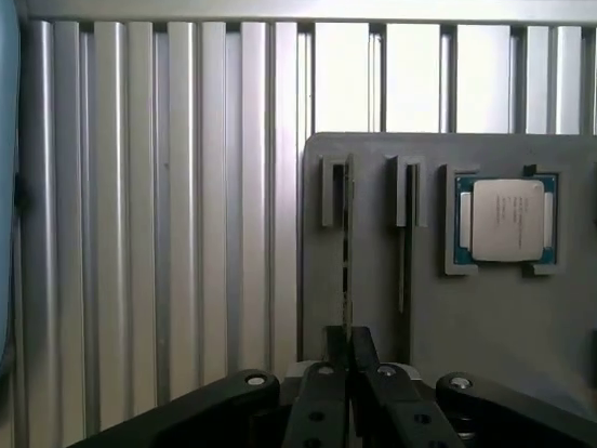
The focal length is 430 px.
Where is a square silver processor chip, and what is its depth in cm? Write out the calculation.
Location: (506, 205)
Edge pixels: (507, 180), (507, 261)
Size in pixels = 261 - 180 = 81 px
True size ≈ 4.2 cm
Distance from the camera = focal length · true size / size in pixels = 430 · 4.2 / 81 = 22.3 cm
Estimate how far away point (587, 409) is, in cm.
23.4
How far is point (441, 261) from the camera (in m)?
0.23
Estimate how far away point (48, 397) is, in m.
0.23
